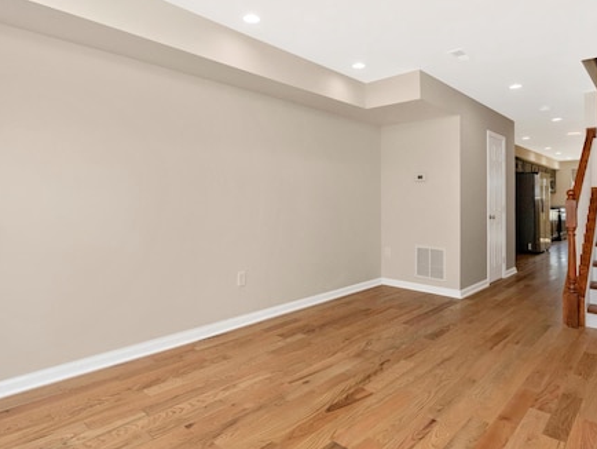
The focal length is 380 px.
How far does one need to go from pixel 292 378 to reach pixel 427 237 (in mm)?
2958

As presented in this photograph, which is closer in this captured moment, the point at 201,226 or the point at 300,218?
the point at 201,226

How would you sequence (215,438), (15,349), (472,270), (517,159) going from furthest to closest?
(517,159) → (472,270) → (15,349) → (215,438)

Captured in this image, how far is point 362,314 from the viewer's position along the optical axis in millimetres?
4003

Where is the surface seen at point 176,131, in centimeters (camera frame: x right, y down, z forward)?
(-100, -78, 314)

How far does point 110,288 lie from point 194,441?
1364 millimetres

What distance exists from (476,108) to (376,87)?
1666mm

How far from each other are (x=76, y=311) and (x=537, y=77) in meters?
4.83

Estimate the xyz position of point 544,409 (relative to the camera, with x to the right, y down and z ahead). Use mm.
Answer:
(1413, 1056, 2216)

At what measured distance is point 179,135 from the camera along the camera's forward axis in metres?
3.16

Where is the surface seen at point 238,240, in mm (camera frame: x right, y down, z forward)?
(-563, 141, 3637)

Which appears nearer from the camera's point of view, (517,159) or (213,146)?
(213,146)

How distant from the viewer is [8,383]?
96.2 inches

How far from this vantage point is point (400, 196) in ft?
16.8

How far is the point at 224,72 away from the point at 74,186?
1.45 metres

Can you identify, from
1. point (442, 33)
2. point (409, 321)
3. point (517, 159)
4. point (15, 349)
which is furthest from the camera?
point (517, 159)

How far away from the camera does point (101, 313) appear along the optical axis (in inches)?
110

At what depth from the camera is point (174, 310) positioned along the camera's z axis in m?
3.20

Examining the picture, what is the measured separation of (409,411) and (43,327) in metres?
2.37

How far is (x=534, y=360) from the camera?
9.45ft

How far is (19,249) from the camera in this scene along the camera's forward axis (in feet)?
8.04

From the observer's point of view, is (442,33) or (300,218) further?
(300,218)

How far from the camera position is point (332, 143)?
4.56 meters
